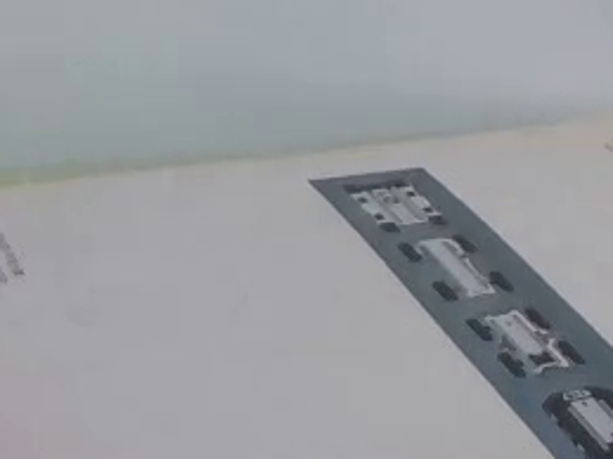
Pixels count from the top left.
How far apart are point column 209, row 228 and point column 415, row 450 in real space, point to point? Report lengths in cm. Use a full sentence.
From point column 209, row 228 to point column 415, row 450 it is 11.6 centimeters.
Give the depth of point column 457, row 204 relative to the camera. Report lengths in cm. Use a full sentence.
In this image, the depth of point column 457, row 204 is roughly 46.6 centimeters.
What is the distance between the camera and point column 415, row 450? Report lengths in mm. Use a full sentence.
The z-distance from the camera to point column 415, row 450 is 356 millimeters.
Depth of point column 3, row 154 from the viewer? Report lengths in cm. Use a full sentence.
The depth of point column 3, row 154 is 48.7 centimeters.
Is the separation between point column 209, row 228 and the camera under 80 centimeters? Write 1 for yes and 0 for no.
1
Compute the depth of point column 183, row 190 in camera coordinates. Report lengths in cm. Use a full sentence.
The estimated depth of point column 183, row 190 from the camera is 45.9 centimeters.
